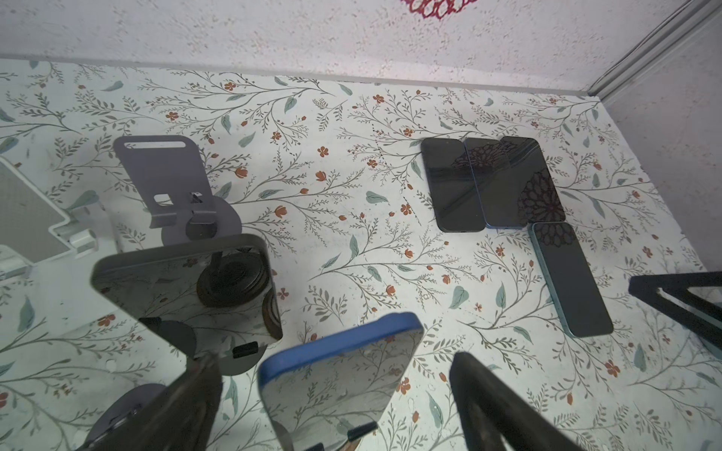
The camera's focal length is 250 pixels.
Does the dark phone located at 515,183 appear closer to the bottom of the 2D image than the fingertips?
no

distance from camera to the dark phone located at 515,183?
~38.1 centimetres

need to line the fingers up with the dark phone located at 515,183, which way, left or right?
right

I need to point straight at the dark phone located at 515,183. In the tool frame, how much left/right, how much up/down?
right: 26.1 centimetres, down: 3.4 centimetres

